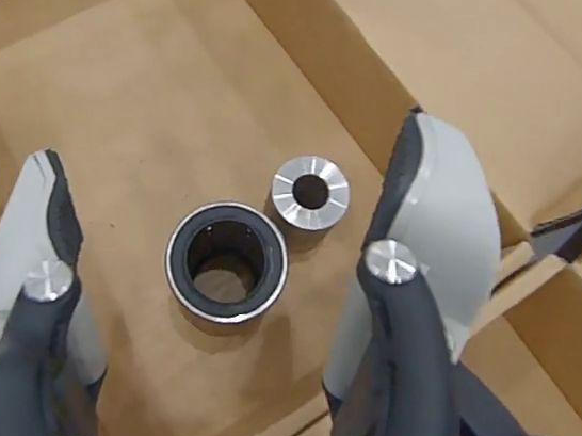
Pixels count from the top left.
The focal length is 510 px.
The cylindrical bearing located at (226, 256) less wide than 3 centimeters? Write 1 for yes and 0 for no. 0
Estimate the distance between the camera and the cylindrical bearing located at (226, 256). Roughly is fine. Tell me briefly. Approximately 25 centimeters.
